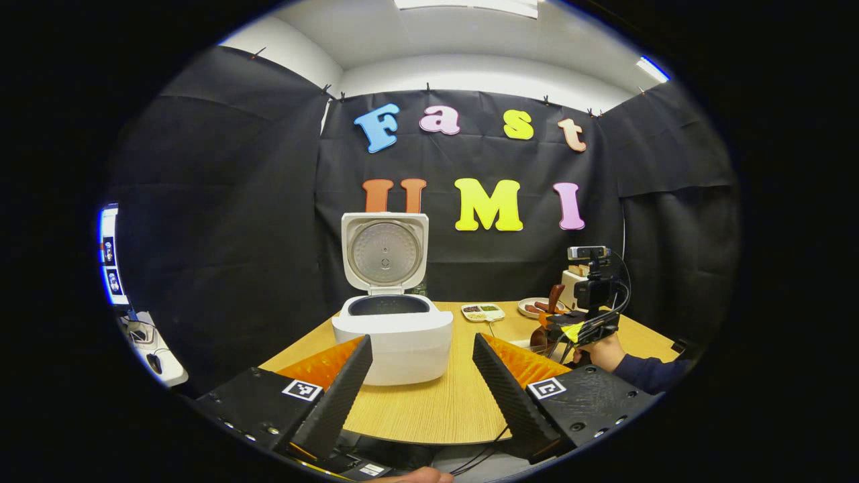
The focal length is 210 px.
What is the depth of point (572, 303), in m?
0.66
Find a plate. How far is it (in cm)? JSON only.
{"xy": [535, 299], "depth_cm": 80.1}
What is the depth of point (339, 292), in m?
1.00
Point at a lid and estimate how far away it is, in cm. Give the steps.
Pixel: (383, 237)
Edge pixels: (343, 253), (425, 253)
Apparent size = 425 - 343 = 82 px
Physical size ≈ 21.7 cm
Depth = focal length * physical size / apparent size = 210 * 21.7 / 82 = 55.6 cm
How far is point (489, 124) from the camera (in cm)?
92.2
